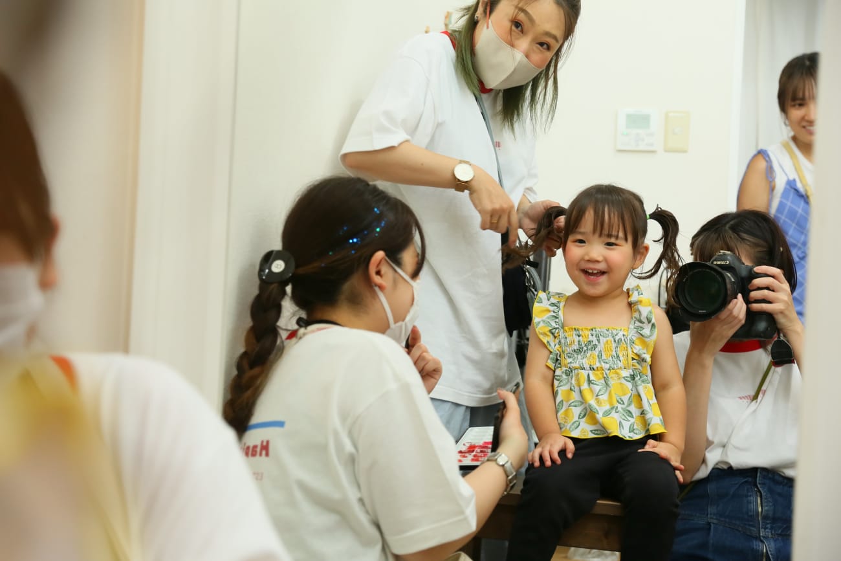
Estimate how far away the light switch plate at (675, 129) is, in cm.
239.6
